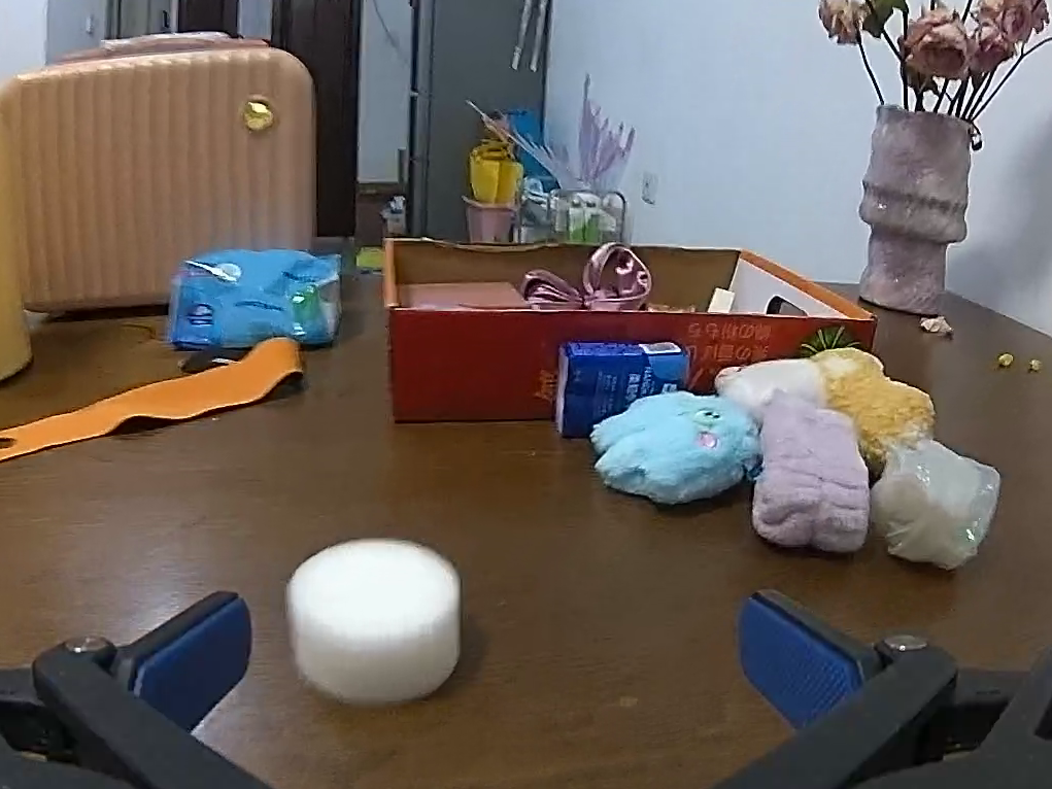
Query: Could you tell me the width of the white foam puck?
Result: about 57 millimetres
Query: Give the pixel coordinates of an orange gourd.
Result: not in frame
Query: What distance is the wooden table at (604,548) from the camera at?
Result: about 336 millimetres
